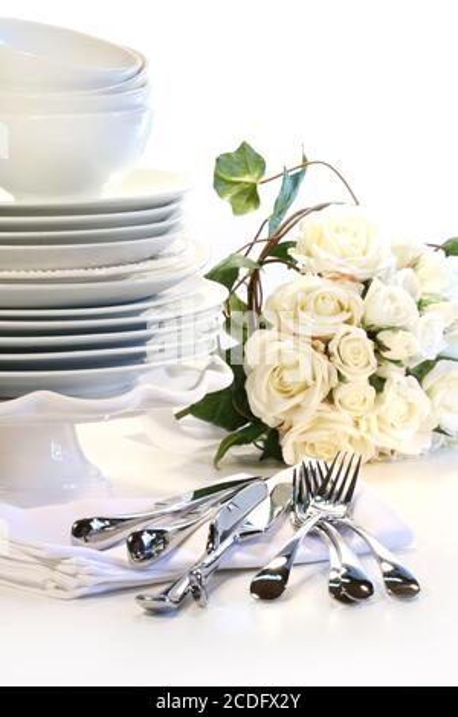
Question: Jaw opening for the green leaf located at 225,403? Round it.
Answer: Approximately 5 centimeters.

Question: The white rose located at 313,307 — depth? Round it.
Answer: Estimated at 172 centimeters.

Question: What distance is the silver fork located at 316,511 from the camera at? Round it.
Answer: Close to 155 centimeters.

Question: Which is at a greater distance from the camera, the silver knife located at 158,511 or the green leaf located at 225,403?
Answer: Probably the green leaf.

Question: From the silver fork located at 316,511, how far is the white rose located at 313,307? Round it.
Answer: 23 centimeters or so.

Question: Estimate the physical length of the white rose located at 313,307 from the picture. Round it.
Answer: That's around 7 centimeters.

